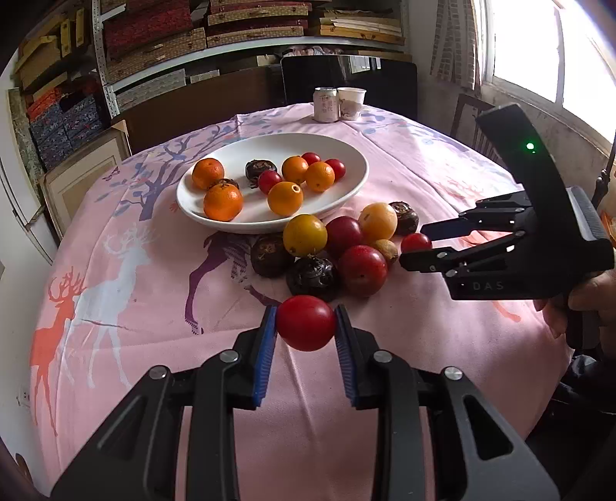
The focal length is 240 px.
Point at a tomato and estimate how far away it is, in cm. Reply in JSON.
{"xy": [304, 319], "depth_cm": 11.1}
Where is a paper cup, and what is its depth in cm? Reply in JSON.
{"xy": [349, 96], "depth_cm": 48.5}
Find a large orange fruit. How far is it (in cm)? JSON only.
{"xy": [223, 200], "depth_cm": 23.7}
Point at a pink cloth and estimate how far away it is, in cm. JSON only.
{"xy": [180, 280], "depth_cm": 21.4}
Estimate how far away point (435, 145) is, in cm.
40.4
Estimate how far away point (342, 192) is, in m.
0.28
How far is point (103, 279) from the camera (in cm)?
21.4
